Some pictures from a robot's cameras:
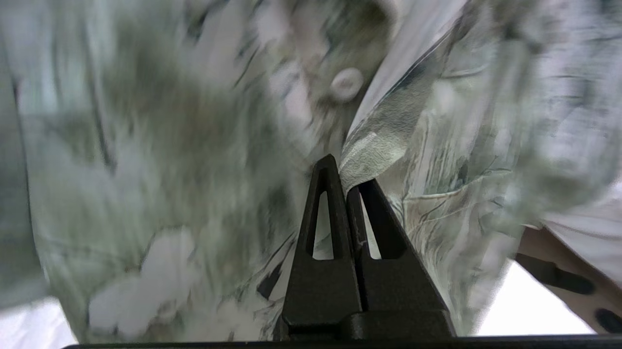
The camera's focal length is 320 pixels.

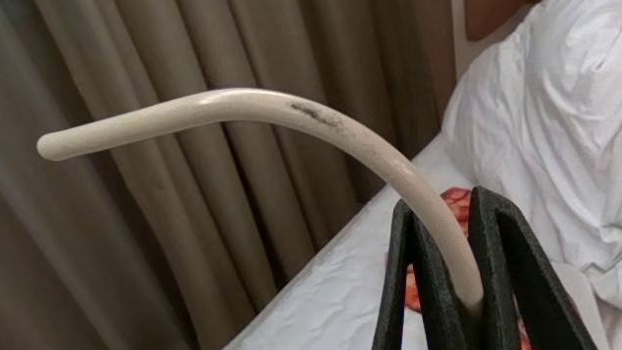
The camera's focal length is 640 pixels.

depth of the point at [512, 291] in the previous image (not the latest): 58.1 centimeters
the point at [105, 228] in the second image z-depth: 179.0 centimeters
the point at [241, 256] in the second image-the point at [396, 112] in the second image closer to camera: The point at [241, 256] in the second image
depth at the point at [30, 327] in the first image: 60.4 centimeters
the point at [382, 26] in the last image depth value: 213.7 centimeters
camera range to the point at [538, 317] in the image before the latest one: 53.9 centimeters
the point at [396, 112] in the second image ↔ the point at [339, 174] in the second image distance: 34.0 centimeters
